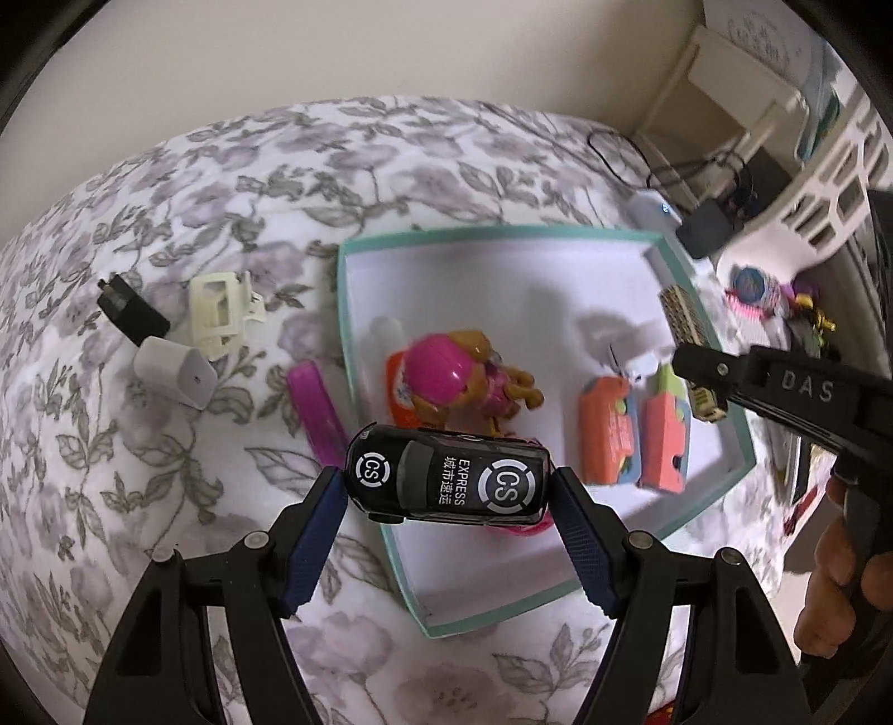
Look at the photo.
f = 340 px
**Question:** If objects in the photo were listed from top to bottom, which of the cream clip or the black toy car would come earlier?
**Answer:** the cream clip

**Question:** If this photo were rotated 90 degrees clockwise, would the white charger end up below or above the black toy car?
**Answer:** above

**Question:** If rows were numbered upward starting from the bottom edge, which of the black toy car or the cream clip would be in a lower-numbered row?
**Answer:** the black toy car

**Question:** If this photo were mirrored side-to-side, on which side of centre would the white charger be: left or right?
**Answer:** right

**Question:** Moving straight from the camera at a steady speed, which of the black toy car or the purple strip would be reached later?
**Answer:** the purple strip

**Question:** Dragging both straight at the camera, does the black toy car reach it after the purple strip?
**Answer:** no

